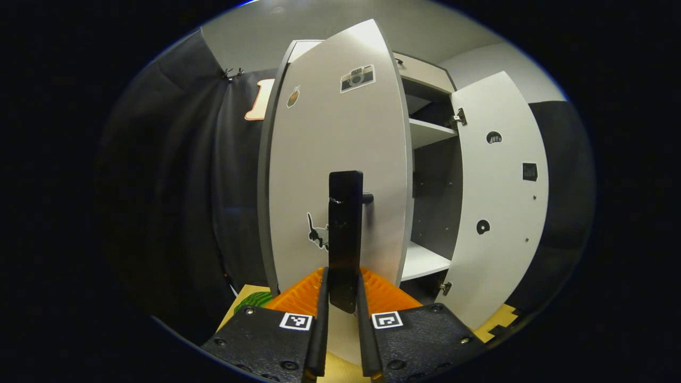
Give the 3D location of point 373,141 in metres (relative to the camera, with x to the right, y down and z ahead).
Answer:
(0.029, -0.052, 0.138)

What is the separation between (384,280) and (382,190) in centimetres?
8.1

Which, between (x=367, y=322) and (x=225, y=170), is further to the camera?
(x=225, y=170)

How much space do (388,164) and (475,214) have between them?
32.8 centimetres

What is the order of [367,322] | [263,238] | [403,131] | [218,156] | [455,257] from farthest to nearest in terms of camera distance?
[218,156] → [455,257] → [263,238] → [403,131] → [367,322]

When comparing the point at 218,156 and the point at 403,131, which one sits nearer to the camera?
the point at 403,131

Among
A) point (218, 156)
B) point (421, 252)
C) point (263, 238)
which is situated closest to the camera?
point (263, 238)

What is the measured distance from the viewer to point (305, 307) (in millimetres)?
77

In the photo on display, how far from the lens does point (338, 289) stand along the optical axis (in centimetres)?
11.5

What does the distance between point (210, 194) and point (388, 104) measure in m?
0.761

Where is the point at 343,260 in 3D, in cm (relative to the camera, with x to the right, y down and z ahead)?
(0.2, 5.5, 11.5)

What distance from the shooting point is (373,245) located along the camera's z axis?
13.9cm

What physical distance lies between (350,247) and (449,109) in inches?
19.35

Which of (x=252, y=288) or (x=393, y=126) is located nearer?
(x=393, y=126)

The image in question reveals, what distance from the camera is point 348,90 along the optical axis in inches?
6.01

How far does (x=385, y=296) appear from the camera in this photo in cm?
8.8

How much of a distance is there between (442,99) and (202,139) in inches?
36.82

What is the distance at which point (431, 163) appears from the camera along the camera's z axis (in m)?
0.485

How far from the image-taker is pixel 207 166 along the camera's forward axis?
561 millimetres

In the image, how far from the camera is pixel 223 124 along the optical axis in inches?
22.88

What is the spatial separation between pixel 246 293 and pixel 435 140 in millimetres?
950

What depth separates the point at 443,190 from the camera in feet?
1.411

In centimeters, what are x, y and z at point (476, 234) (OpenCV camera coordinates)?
(31.1, 10.3, 28.7)
